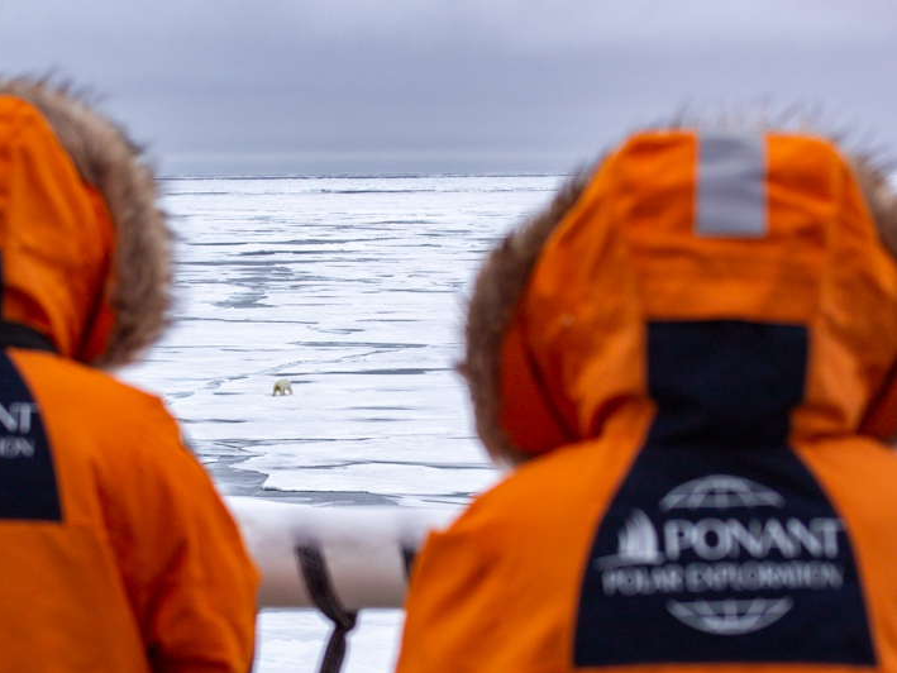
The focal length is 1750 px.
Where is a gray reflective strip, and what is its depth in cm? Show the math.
Pixel: (730, 186)
Opposite edges: (730, 235), (731, 134)
Size in the image = √((731 - 730)² + (235 - 134)²) = 101 px
True size ≈ 7.8 cm
Depth = focal length × true size / size in the image = 1750 × 7.8 / 101 = 135.1 cm
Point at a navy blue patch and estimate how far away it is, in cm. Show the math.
Pixel: (721, 519)
Opposite edges: (719, 660), (726, 321)
Size in the image = √((726 - 719)² + (660 - 321)²) = 339 px
True size ≈ 25.9 cm
Depth = focal length × true size / size in the image = 1750 × 25.9 / 339 = 133.7 cm
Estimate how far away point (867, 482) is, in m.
1.340
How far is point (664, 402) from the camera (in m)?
1.349
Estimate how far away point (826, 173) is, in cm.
137.5
